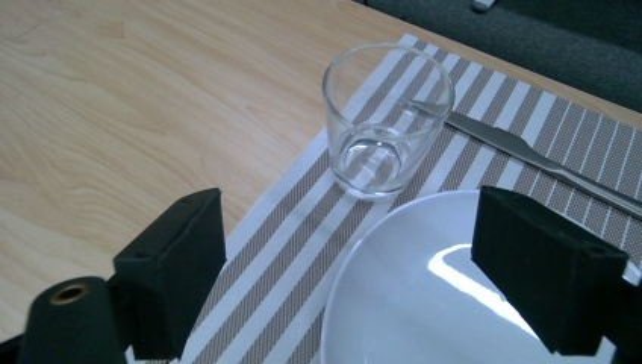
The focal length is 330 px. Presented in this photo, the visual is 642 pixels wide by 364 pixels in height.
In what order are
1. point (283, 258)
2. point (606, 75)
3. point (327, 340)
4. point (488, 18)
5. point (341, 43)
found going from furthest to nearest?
point (488, 18)
point (606, 75)
point (341, 43)
point (283, 258)
point (327, 340)

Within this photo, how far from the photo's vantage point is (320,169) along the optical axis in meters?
0.26

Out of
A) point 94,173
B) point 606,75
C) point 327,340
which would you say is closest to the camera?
point 327,340

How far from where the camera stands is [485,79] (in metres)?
0.30

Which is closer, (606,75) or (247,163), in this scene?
(247,163)

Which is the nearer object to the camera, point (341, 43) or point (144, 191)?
point (144, 191)

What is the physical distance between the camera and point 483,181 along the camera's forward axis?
254mm

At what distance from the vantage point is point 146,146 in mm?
277

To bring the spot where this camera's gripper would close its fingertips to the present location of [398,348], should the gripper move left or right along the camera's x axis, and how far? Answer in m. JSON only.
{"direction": "right", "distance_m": 0.038}

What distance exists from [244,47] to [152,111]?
0.11 m

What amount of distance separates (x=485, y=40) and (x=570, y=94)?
1.21 m

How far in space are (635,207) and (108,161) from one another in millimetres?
404

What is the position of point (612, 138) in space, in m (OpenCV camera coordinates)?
(0.241, -0.035, 0.270)

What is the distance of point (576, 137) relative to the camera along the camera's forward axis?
271 millimetres

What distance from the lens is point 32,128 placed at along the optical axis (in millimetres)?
289

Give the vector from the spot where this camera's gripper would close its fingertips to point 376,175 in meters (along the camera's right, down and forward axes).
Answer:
(0.028, -0.011, 0.105)

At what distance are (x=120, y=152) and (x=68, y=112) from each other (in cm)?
7.6

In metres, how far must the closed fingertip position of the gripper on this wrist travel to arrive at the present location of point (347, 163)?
0.11

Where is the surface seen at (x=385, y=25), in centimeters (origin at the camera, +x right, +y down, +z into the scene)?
(6.9, -16.7, 34.9)

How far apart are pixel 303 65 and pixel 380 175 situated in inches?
6.30

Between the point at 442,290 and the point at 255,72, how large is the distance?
250 mm

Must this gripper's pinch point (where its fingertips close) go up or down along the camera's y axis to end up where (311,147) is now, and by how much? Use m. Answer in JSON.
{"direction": "up", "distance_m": 0.034}

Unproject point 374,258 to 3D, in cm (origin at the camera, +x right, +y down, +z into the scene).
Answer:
(3.5, 5.0, 21.3)

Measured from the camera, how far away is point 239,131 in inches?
11.13

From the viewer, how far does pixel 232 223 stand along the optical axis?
0.24 meters

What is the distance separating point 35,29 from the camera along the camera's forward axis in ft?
1.17

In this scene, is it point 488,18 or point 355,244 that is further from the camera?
point 488,18
